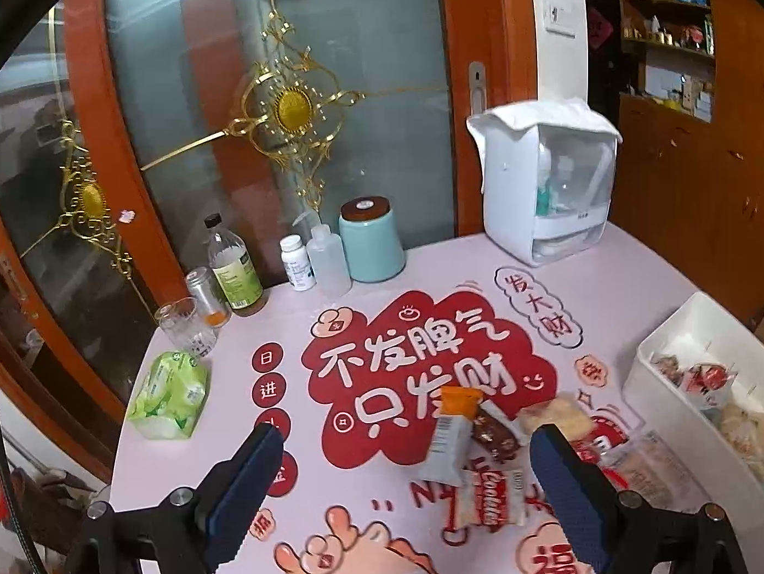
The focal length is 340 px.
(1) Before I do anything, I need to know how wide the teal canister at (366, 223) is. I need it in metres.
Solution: 0.096
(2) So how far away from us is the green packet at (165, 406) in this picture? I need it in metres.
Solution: 0.395
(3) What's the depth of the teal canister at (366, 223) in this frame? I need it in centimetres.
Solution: 53.2
